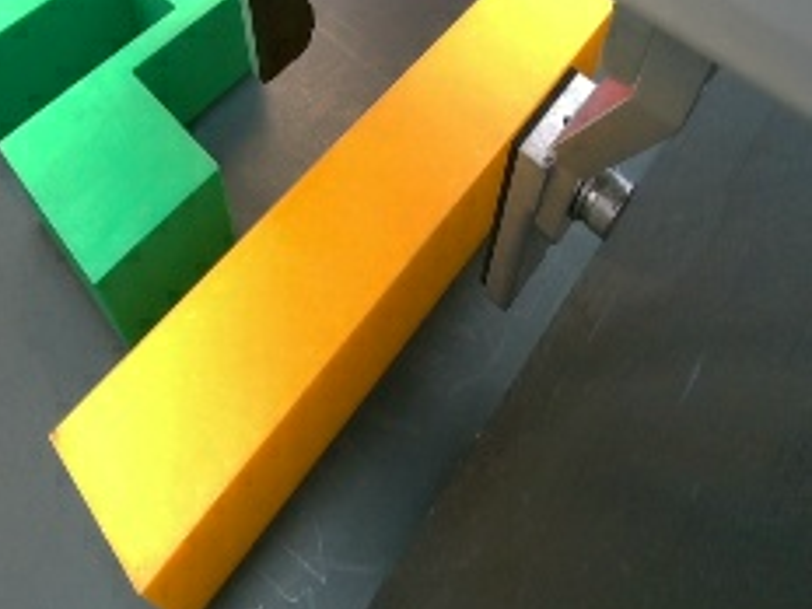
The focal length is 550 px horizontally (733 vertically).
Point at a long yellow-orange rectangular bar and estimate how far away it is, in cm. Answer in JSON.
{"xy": [187, 449], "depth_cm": 12.3}
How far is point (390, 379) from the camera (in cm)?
16.9
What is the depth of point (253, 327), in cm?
13.6
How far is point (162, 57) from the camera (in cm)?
19.6
